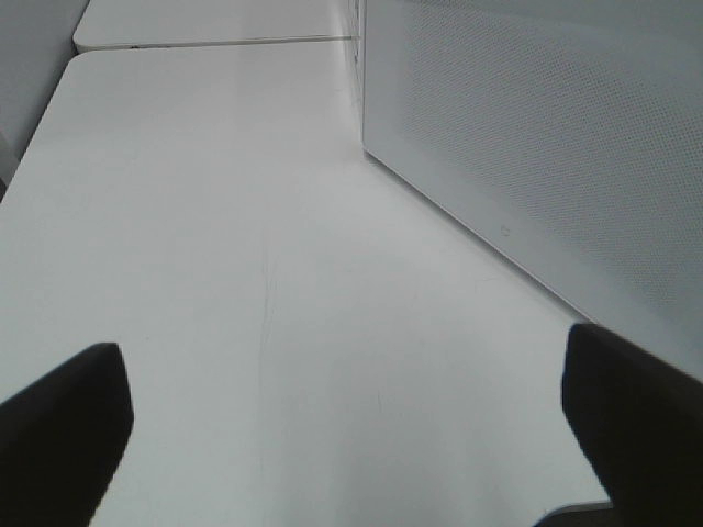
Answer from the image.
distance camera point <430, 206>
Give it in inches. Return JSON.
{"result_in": 19.7}
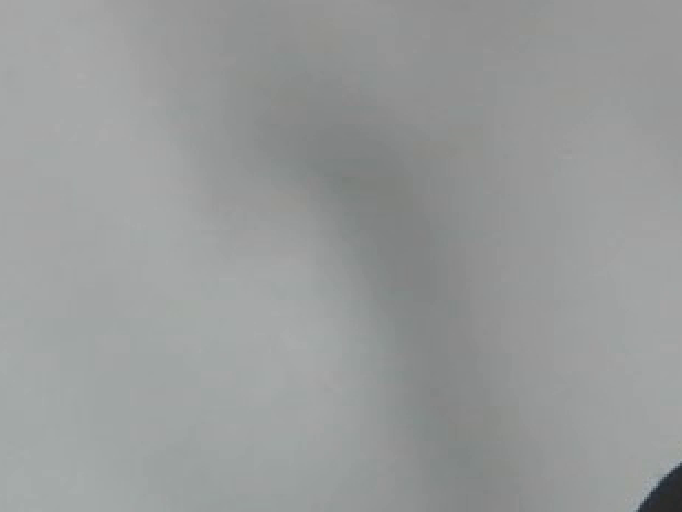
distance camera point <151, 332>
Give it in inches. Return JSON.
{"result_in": 13.4}
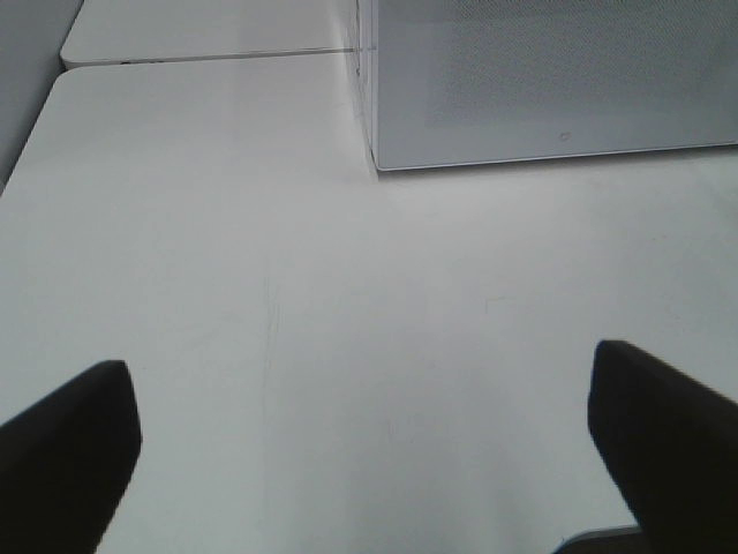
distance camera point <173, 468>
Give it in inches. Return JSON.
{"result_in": 14.4}
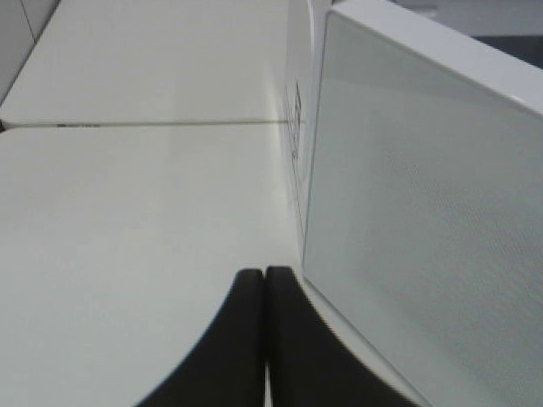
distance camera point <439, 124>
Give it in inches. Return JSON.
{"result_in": 9.5}
